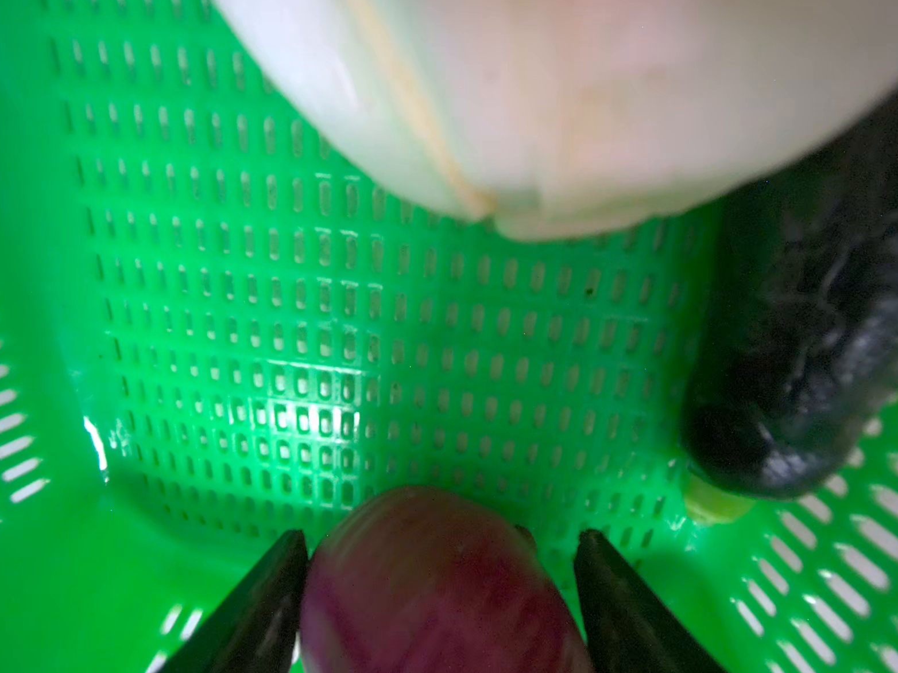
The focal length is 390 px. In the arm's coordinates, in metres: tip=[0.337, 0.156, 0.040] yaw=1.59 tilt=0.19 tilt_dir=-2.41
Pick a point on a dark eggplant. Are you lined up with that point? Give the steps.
Dark eggplant: at (863, 242)
Where the gripper would land: (446, 484)
Offset right in the image ≈ 0.066 m
Offset up in the image ≈ 0.071 m
Image right, in the arm's axes = (cos(yaw), sin(yaw)) = (cos(1.59), sin(1.59)) = (-0.019, 1.000)
Image up, in the arm's axes = (-sin(yaw), cos(yaw)) = (-1.000, -0.019)
Move = offset right * image right + offset up * image up = 0.066 * (-0.019, 1.000) + 0.071 * (-1.000, -0.019) = (-0.072, 0.065) m
Target = tip + move = (0.337, 0.156) + (-0.072, 0.065) = (0.265, 0.221) m
Length of the move = sqrt((-0.072)^2 + 0.065^2) = 0.097 m
Lined up (within 0.02 m)? 0.097 >= 0.02, so no
